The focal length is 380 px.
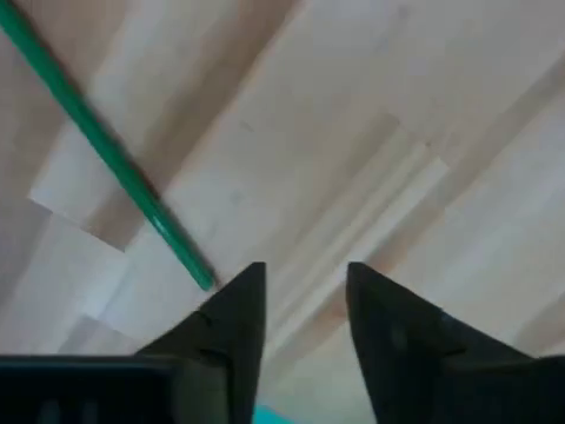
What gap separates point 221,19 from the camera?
131 millimetres

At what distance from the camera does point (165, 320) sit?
181mm

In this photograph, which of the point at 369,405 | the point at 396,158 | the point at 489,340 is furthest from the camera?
the point at 369,405

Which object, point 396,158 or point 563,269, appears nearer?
point 396,158

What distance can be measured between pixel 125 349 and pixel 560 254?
0.214 meters

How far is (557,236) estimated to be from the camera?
0.572 feet

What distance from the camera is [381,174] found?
0.158 meters

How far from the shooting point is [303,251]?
17.0cm

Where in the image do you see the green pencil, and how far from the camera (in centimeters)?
[100,146], 14.3 centimeters

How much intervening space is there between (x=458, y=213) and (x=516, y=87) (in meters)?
0.054

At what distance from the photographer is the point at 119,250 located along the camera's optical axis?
0.164 meters

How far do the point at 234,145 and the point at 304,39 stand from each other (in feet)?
0.151

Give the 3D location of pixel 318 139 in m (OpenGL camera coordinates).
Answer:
(0.014, 0.028, -0.150)

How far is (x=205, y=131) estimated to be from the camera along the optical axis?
146mm

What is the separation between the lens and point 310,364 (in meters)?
0.198

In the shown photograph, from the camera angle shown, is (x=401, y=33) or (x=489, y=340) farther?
(x=401, y=33)

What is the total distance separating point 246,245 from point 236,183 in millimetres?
29

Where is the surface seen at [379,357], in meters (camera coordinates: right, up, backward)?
(0.021, -0.031, -0.082)
